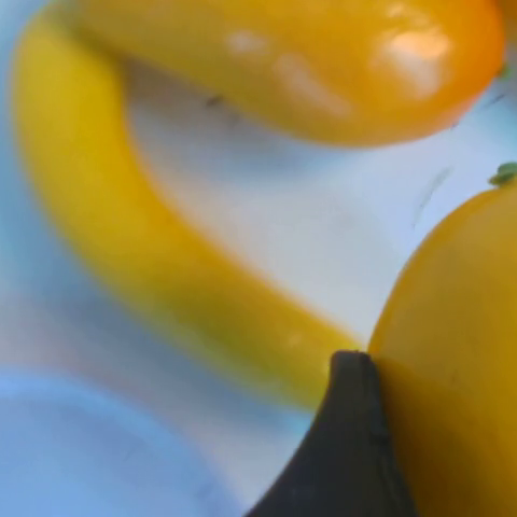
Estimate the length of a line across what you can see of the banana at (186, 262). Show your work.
True size ≈ 14.5 cm
Edge pixels: (14, 58), (309, 407)
Size in pixels = √((309 - 14)² + (407 - 58)²) = 457 px
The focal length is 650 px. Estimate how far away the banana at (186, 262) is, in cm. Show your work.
Depth = focal length × true size / size in pixels = 650 × 14.5 / 457 = 20.6 cm
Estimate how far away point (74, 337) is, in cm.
23.0
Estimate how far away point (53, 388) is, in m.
0.232
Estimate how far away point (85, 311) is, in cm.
23.0
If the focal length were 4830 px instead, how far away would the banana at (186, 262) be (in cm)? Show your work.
Depth = focal length × true size / size in pixels = 4830 × 14.5 / 457 = 153.2 cm
